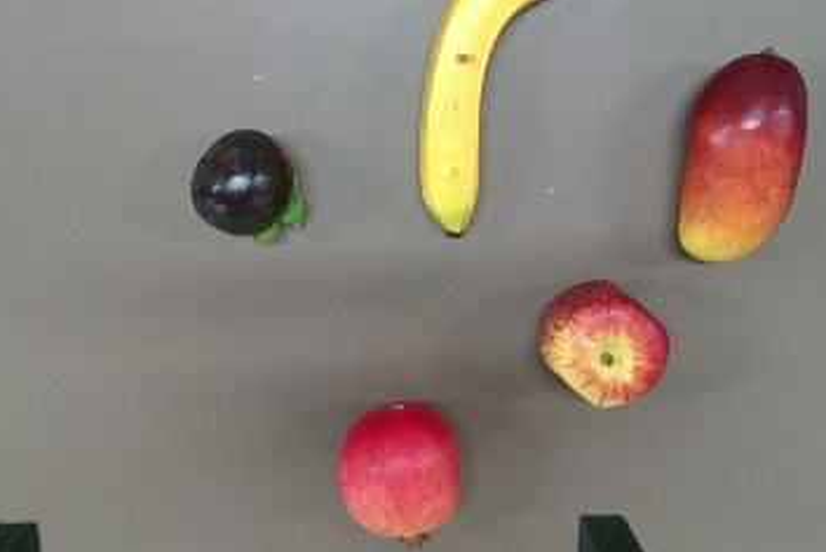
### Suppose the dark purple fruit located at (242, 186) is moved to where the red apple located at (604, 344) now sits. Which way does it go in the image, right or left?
right

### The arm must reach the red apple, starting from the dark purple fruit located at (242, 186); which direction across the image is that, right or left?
right

